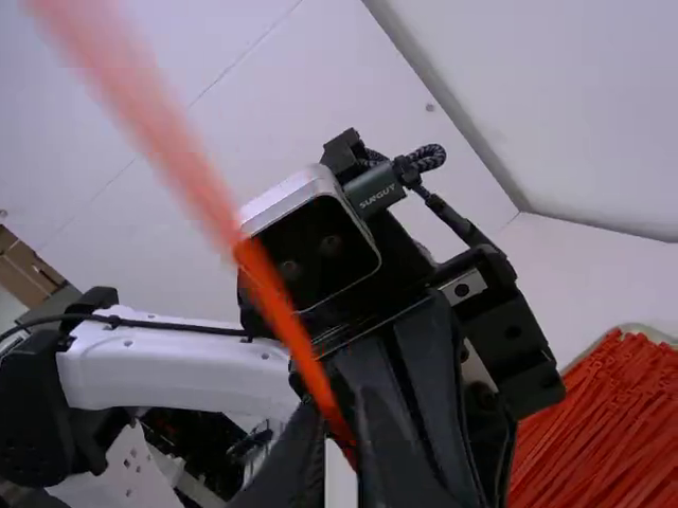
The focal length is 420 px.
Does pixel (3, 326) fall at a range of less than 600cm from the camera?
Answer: Yes.
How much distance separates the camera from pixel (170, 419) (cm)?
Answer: 178cm.
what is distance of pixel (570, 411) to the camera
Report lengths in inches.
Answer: 18in.
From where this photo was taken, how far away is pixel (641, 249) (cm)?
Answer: 59cm.
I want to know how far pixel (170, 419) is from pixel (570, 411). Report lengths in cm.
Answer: 174cm.
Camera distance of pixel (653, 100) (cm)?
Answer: 46cm.
